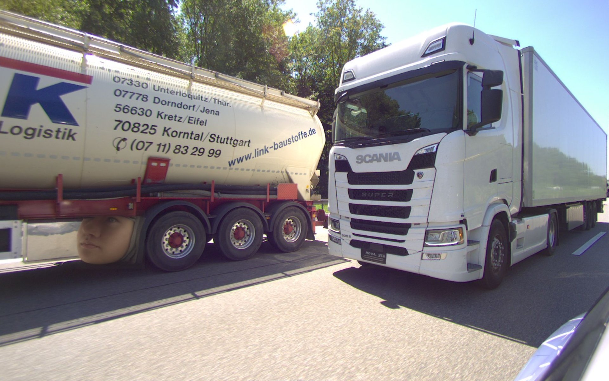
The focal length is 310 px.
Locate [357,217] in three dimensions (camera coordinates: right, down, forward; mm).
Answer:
(1015, 515, 5561)

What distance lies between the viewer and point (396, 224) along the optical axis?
4873mm

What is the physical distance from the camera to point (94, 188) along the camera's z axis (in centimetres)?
516

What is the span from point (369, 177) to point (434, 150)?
1.23 meters

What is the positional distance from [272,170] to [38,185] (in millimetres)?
4120

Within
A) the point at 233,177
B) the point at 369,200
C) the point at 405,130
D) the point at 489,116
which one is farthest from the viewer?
the point at 233,177

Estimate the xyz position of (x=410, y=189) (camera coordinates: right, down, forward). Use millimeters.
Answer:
(1724, 35, 4949)

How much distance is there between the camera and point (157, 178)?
577 cm

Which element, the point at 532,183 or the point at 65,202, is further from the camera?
the point at 532,183

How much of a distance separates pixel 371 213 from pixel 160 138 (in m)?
3.82

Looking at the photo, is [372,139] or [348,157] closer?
[372,139]

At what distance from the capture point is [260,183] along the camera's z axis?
24.0ft

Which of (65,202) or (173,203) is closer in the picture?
(65,202)

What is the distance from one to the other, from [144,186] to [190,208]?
3.06 ft

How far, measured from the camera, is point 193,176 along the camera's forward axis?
616 centimetres

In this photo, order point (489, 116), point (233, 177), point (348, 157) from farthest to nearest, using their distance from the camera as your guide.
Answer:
1. point (233, 177)
2. point (348, 157)
3. point (489, 116)

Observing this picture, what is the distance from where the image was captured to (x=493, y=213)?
183 inches

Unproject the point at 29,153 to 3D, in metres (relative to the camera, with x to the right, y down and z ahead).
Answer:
(-3.79, -0.44, 4.40)

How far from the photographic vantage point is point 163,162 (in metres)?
5.57

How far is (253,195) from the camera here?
6.66m

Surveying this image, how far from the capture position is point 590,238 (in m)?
9.39

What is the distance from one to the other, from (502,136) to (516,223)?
1.47 metres

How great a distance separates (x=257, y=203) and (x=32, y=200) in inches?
146
